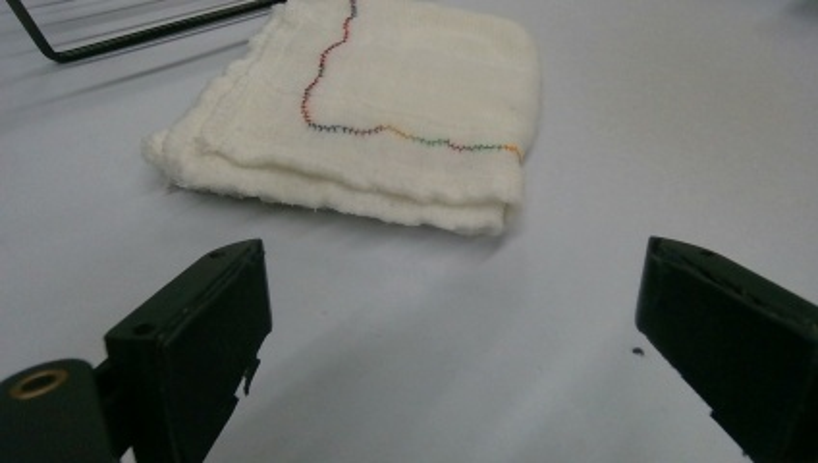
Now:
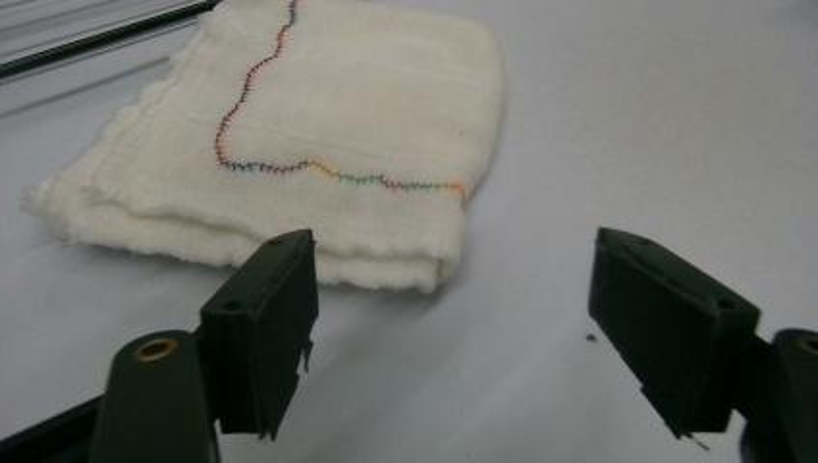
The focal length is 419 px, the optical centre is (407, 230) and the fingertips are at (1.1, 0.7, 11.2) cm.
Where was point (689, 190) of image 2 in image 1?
[703, 167]
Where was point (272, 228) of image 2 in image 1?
[360, 177]
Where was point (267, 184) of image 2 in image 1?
[351, 142]
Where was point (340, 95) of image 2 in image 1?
[405, 74]
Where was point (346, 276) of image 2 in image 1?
[427, 218]
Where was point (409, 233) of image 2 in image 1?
[479, 183]
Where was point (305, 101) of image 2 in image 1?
[376, 78]
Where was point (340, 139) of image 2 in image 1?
[409, 110]
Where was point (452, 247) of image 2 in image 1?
[518, 194]
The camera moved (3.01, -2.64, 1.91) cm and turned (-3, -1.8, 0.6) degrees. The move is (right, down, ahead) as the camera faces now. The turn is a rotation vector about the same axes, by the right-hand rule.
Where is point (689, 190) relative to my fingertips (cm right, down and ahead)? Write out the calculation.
Match in image 1: (703, 167)
Lens distortion: small
Without the rotation = (703, 167) rotated by (3, 1.8, -0.6) degrees = (725, 139)
Disparity in y = 139 − 190 = -51 px
Pixels from centre = 139 − 230 = -91 px
Depth = (focal length × move down − pixels from centre × move ahead) / disparity = (419 × (-2.64) − (-91) × 1.91) / (-51) = (-1106.16 − (-173.81)) / (-51) = -932.35 / (-51) = 18.3 cm
Right of the camera = (x − centre x) × depth / focal length = (689 − 407) × 18.3 / 419 = 12.3 cm
Down from the camera = (y − centre y) × depth / focal length = (190 − 230) × 18.3 / 419 = -1.7 cm
Offset = (right, down, depth) − fingertips = (12.3, -1.7, 18.3) − (1.1, 0.7, 11.2) = (11.2, -2.4, 7.1) cm
Between the fingers? no
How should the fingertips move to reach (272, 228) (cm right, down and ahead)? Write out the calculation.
Match in image 1: (360, 177)
Lens distortion: small
Without the rotation = (360, 177) rotated by (3, 1.8, -0.6) degrees = (372, 155)
Disparity in x = 372 − 272 = 100 px
Pixels from centre = 372 − 407 = -35 px
Depth = (focal length × move right − pixels from centre × move ahead) / disparity = (419 × 3.01 − (-35) × 1.91) / 100 = (1261.19 − (-66.85)) / 100 = 1328.04 / 100 = 13.3 cm
Right of the camera = (x − centre x) × depth / focal length = (272 − 407) × 13.3 / 419 = -4.3 cm
Down from the camera = (y − centre y) × depth / focal length = (228 − 230) × 13.3 / 419 = -0.1 cm
Offset = (right, down, depth) − fingertips = (-4.3, -0.1, 13.3) − (1.1, 0.7, 11.2) = (-5.4, -0.8, 2.1) cm
Between the fingers? no
